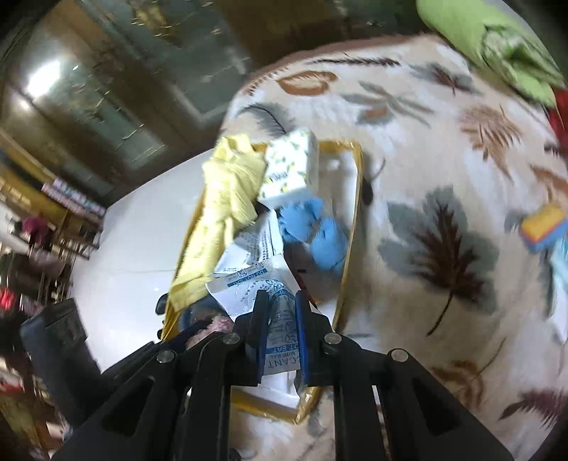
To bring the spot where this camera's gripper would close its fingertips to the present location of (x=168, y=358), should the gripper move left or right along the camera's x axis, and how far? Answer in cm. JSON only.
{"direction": "left", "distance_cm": 4.2}

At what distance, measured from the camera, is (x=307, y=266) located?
20.0cm

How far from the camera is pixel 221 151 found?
257mm

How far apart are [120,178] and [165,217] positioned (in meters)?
0.883

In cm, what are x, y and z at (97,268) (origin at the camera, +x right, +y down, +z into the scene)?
(-162.5, 25.1, 142.2)

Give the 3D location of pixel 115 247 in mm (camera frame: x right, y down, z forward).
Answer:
(-1287, 58, 1349)

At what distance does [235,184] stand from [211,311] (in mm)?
116

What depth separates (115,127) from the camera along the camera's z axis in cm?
99.5

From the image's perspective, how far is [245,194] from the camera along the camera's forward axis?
7.62 inches

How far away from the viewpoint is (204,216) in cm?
19.7

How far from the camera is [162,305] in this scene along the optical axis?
767 mm

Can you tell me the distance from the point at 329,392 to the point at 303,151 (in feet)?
0.696

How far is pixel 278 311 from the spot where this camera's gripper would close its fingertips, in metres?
0.009

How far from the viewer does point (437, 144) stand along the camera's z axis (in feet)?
0.687

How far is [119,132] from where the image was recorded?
3.406 feet

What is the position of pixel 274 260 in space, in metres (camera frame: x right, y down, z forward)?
(-0.004, 0.012, 0.131)

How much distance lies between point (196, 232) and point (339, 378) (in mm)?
188

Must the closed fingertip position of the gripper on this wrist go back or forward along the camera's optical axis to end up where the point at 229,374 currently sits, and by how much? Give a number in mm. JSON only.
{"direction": "back", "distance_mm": 65}

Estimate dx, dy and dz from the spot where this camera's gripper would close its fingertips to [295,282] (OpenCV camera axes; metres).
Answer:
(0.007, -0.011, 0.002)

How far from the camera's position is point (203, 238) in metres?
0.192

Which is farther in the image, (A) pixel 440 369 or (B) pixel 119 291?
(B) pixel 119 291

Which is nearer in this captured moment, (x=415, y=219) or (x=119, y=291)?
(x=415, y=219)

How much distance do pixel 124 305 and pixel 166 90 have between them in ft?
4.138

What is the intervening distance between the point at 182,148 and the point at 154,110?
337 mm

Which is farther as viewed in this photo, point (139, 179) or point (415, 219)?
point (139, 179)

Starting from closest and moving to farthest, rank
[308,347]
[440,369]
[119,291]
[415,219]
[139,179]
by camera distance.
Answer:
[308,347], [440,369], [415,219], [119,291], [139,179]

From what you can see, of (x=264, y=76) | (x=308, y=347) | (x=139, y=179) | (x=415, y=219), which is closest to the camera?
(x=308, y=347)
